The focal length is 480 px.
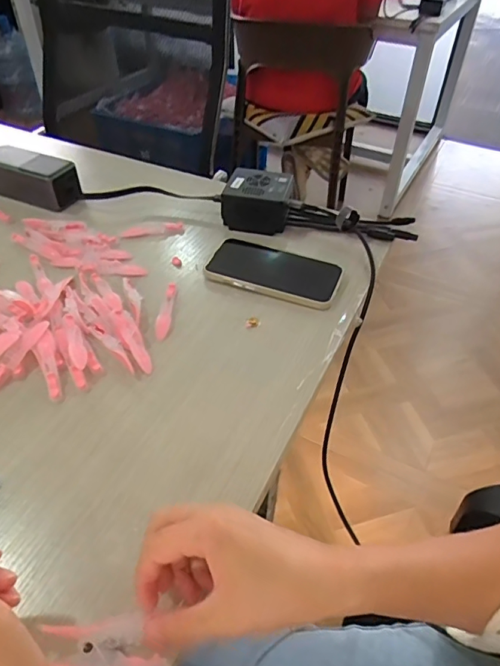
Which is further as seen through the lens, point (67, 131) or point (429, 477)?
point (67, 131)

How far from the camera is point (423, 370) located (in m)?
1.391

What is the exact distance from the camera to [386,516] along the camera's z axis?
1.113 m

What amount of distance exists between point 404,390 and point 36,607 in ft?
3.887

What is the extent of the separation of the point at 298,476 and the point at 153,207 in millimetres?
759

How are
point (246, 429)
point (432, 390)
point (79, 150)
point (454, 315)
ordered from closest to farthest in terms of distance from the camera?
point (246, 429), point (79, 150), point (432, 390), point (454, 315)

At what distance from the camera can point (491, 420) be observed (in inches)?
51.05

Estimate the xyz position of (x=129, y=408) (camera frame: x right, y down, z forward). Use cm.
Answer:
(-10.3, 6.5, 41.2)

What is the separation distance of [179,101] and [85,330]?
1.666 m

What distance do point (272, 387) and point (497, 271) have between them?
1.651m

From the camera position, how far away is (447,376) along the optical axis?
1387 mm

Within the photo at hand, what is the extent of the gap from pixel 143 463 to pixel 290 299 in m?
0.223

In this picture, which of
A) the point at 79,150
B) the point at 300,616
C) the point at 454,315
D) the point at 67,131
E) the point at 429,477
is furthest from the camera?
the point at 67,131

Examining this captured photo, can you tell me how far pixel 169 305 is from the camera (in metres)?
0.499

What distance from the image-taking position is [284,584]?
265mm

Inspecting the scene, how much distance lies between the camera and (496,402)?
1337 millimetres

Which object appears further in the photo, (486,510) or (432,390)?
(432,390)

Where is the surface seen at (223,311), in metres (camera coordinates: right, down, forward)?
(-0.028, -0.022, 0.503)

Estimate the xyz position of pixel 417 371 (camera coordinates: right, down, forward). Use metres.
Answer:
(0.482, 0.111, 1.384)

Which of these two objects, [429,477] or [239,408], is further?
[429,477]

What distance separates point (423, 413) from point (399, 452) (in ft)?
0.494

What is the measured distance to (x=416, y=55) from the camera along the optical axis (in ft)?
5.239

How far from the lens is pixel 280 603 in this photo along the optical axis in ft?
0.856
